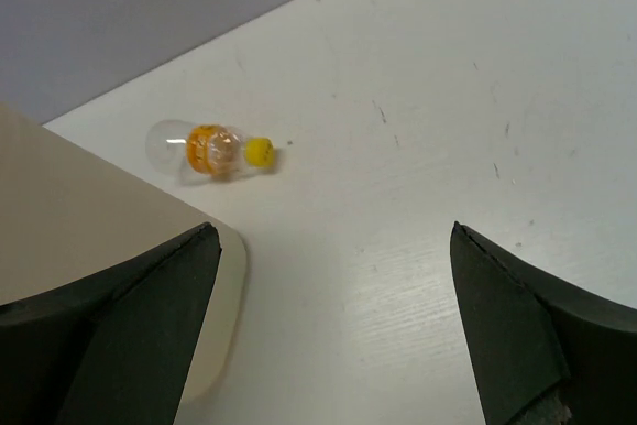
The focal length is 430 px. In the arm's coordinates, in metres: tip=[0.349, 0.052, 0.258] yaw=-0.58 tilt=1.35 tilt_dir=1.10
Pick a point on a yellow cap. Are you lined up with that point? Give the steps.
Yellow cap: at (260, 153)
Going straight down, the gripper lands at: (464, 323)
Error right in the image ~ -0.188 m
Error up in the image ~ 0.176 m
Image right, in the arm's axes = (cos(yaw), sin(yaw)) = (cos(-0.58), sin(-0.58)) = (0.836, -0.548)
Image up, in the arm's axes = (-sin(yaw), cos(yaw)) = (0.548, 0.836)
Move = error right * image right + error up * image up = -0.188 * (0.836, -0.548) + 0.176 * (0.548, 0.836) = (-0.061, 0.250) m
New position = tip + move = (0.349, 0.052) + (-0.061, 0.250) = (0.288, 0.302) m
Distance to move = sqrt((-0.061)**2 + 0.250**2) = 0.257 m
Lined up (within 0.02 m)? 0.257 >= 0.02, so no
